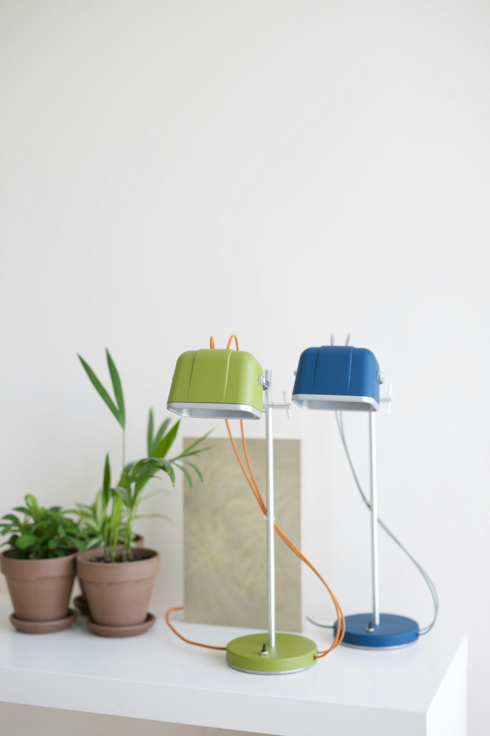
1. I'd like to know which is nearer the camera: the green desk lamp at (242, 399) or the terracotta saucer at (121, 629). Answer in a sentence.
The nearer one is the green desk lamp.
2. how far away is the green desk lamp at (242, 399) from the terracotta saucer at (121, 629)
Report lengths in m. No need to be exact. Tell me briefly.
Just about 0.5 m.
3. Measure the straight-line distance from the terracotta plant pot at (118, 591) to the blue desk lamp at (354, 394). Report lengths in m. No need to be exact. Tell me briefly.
Roughly 0.5 m in a straight line.
